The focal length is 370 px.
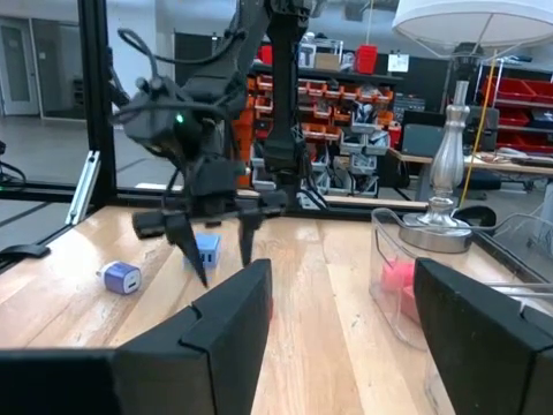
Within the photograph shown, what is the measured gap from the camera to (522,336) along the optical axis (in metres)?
0.06

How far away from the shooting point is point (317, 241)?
25.34 inches

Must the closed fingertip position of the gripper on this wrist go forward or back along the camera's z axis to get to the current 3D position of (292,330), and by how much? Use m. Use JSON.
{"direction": "forward", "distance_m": 0.296}

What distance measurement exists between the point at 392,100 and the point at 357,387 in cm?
224.3

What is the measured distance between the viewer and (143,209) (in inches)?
29.81

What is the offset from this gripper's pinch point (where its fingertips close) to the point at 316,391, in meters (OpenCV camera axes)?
(0.016, 0.141, 0.213)

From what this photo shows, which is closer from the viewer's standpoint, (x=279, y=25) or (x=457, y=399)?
(x=457, y=399)

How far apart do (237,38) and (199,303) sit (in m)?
0.51

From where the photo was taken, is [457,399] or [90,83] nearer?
[457,399]

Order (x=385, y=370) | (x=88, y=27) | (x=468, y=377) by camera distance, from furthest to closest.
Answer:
1. (x=88, y=27)
2. (x=385, y=370)
3. (x=468, y=377)

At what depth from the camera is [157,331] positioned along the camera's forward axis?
0.215 ft

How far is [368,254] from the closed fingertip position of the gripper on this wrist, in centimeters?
51.9

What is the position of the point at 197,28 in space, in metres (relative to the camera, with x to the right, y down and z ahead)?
(-0.936, -2.142, 4.525)

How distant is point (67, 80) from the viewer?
17.013 feet

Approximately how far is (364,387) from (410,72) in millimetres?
4505

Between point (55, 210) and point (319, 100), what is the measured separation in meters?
1.79

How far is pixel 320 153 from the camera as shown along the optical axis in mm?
2430

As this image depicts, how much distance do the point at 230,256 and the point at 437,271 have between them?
1.625ft

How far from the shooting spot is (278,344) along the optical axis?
381 millimetres

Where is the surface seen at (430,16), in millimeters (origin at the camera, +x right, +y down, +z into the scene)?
(221, -274, 516)

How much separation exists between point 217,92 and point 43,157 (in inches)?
149.21

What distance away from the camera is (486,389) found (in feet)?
0.22

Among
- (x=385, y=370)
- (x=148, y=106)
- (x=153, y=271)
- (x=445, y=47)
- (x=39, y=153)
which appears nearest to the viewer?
(x=385, y=370)

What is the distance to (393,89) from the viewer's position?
7.384 ft

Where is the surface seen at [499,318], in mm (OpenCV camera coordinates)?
(41, 20, 65)

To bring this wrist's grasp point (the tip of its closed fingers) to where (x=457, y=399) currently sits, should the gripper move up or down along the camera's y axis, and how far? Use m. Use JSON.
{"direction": "down", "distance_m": 0.023}

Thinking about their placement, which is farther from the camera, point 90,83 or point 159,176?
point 159,176
